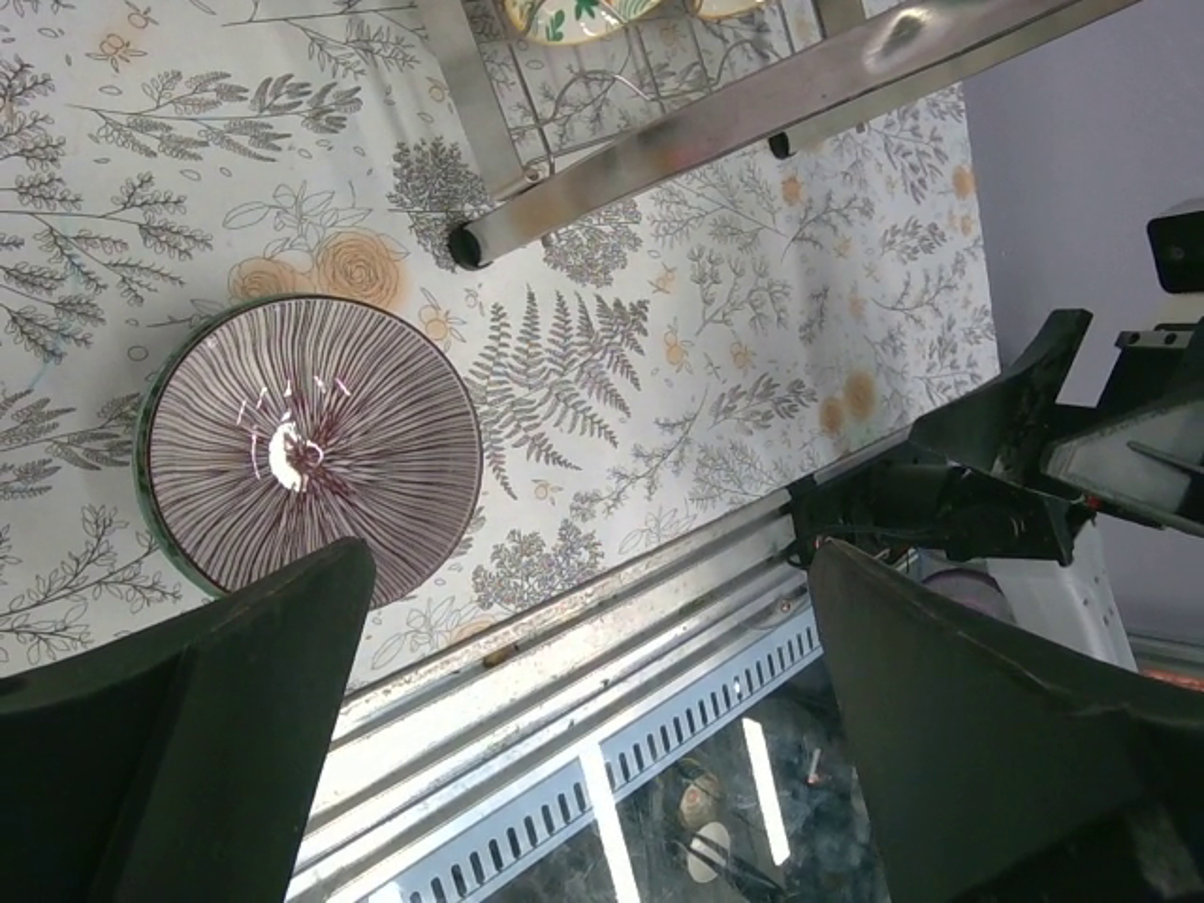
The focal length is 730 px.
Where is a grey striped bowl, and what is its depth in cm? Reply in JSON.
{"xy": [307, 422], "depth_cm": 29.4}
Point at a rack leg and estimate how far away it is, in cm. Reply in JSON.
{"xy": [917, 47], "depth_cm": 21.4}
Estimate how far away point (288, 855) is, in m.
0.112
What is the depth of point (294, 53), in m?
0.314
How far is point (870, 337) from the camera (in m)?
0.576
